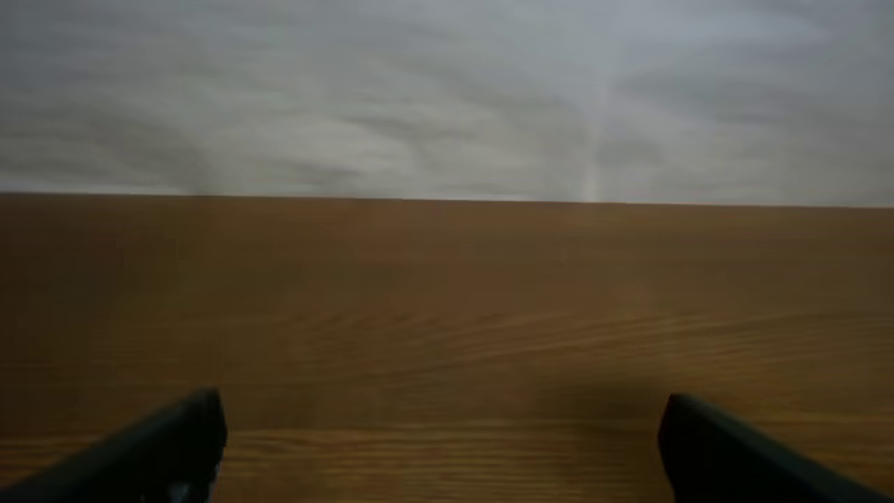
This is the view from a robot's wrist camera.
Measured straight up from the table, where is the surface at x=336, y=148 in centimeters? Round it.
approx. 7 cm
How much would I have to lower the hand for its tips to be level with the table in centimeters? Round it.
approx. 18 cm
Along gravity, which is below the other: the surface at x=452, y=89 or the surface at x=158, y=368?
the surface at x=158, y=368
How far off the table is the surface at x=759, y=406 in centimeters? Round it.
approx. 0 cm
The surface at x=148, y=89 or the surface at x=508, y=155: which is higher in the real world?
the surface at x=148, y=89
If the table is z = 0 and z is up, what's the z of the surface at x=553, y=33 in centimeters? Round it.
approx. 22 cm
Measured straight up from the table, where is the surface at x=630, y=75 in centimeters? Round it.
approx. 18 cm
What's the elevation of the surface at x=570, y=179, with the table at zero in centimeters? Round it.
approx. 3 cm
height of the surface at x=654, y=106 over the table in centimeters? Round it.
approx. 14 cm
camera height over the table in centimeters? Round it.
approx. 26 cm
